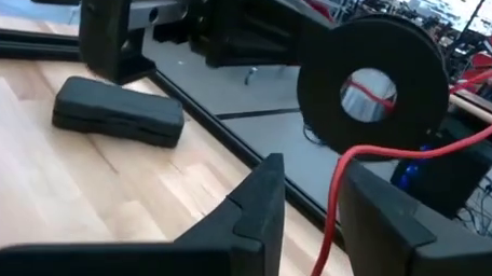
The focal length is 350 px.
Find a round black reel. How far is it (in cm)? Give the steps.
Location: (381, 43)
Edge pixels: (298, 87), (447, 79)
Span in the image = √((447 - 298)² + (87 - 79)²) = 149 px
Physical span ≈ 6.4 cm
Depth = focal length × physical span / span in the image = 350 × 6.4 / 149 = 15.0 cm
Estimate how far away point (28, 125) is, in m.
0.414
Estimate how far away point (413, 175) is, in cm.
240.9
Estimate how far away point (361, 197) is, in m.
0.080
